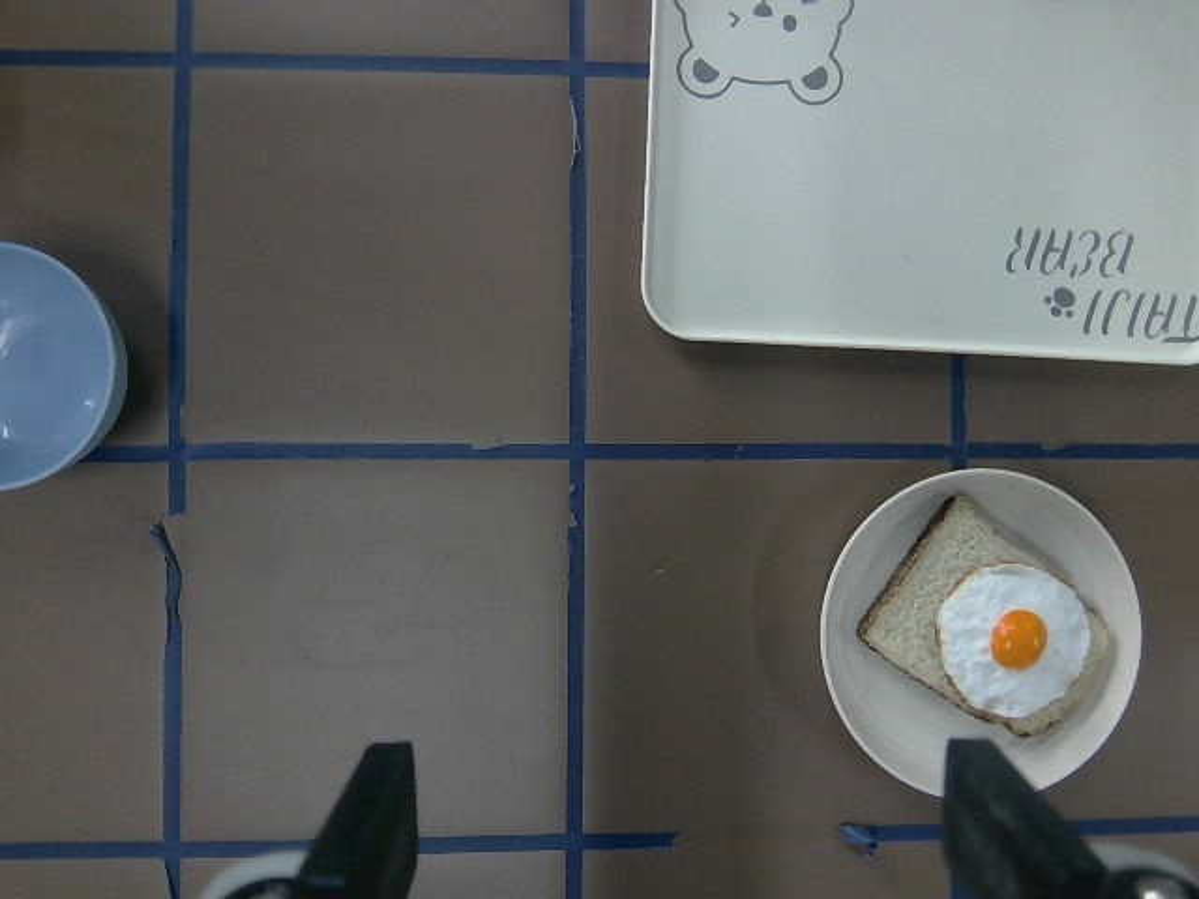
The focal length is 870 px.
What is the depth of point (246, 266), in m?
0.526
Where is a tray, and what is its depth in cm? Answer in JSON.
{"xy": [956, 176], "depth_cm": 54.9}
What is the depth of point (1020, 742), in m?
0.533
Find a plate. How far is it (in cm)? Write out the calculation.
Location: (896, 720)
Endpoints: (820, 641), (1140, 619)
Size in pixels = √((1140 − 820)² + (641 − 619)²) = 321 px
Physical size ≈ 19.7 cm
Distance = focal length × physical size ÷ size in pixels = 870 × 19.7 ÷ 321 = 53.4 cm
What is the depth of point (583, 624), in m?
0.531
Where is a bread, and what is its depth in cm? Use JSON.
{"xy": [960, 542], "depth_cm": 52.4}
